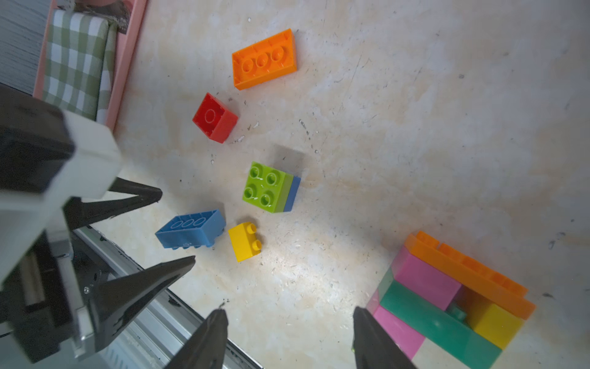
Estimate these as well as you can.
The width of the small yellow brick at (246,245) is 0.024 metres.
The distance between the lens and the small yellow brick at (246,245) is 0.194 metres.
